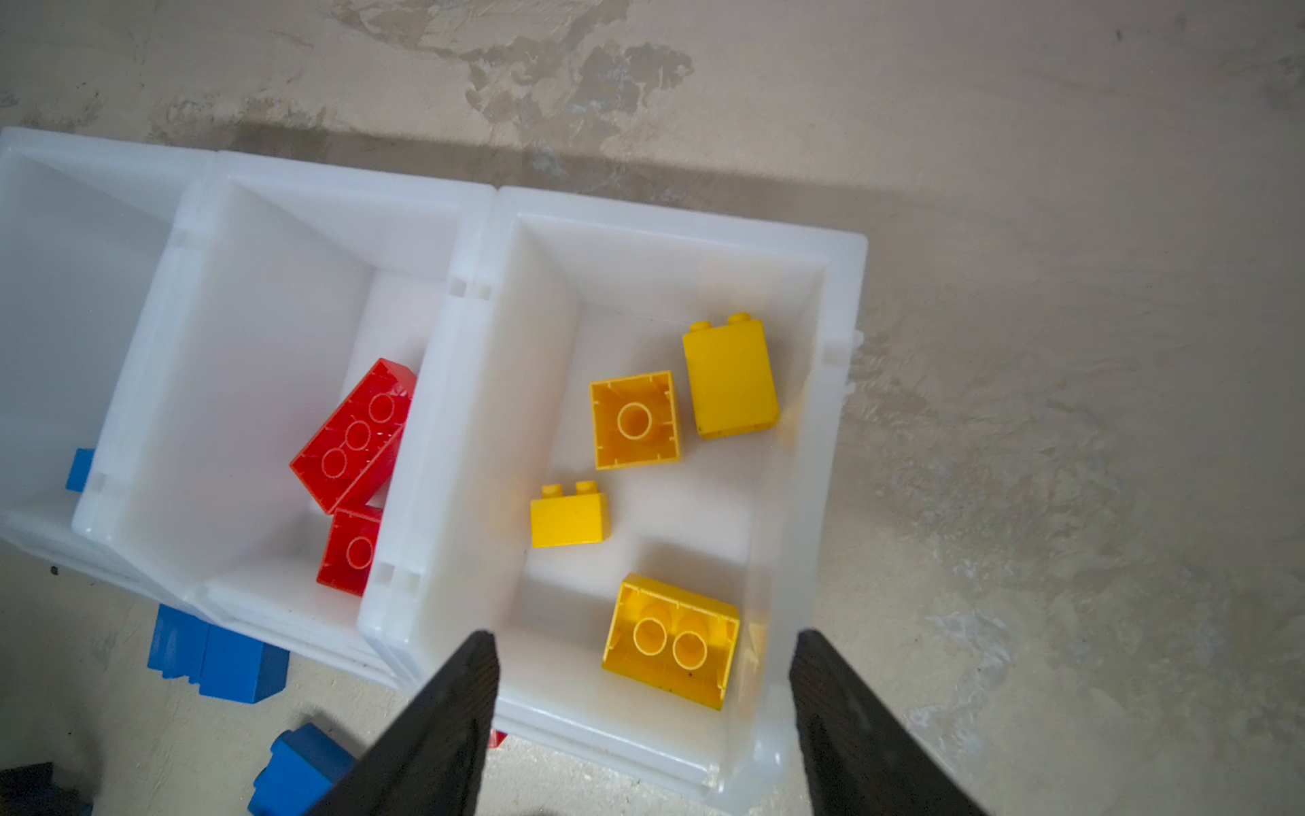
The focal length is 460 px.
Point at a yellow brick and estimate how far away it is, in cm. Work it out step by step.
Position in the image: (731, 381)
Opposite edges: (719, 327), (741, 433)
Apparent size = √((741 − 719)² + (433 − 327)²) = 108 px
Physical size ≈ 4.0 cm
Depth = focal length × physical size ÷ apparent size = 460 × 4.0 ÷ 108 = 17.0 cm
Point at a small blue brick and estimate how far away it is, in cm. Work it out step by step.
Position in the image: (242, 675)
Opposite edges: (204, 660), (286, 675)
Apparent size = √((286 − 204)² + (675 − 660)²) = 83 px
Physical size ≈ 3.9 cm
Depth = focal length × physical size ÷ apparent size = 460 × 3.9 ÷ 83 = 21.6 cm
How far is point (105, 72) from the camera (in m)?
0.31
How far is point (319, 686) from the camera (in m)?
0.23
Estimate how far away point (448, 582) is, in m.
0.15
